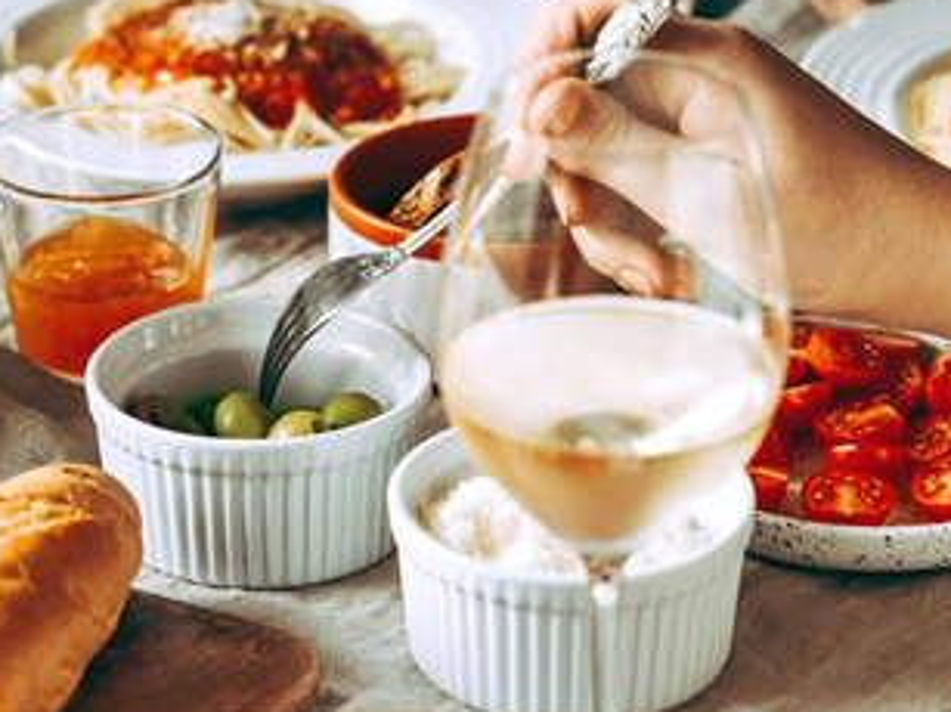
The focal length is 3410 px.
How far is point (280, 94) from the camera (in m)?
1.331
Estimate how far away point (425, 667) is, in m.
0.989
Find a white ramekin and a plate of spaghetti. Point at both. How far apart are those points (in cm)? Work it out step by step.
White ramekin: at (552, 611), depth ≈ 95.6 cm
Plate of spaghetti: at (230, 38), depth ≈ 135.4 cm
Offset in the image plane ≈ 24.4 cm
Depth offset = 135.4 - 95.6 = 39.8 cm
Straight-line distance = √(offset in the image plane² + depth offset²) = √(24.4² + 39.8²) = 46.7 cm
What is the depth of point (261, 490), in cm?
101.7
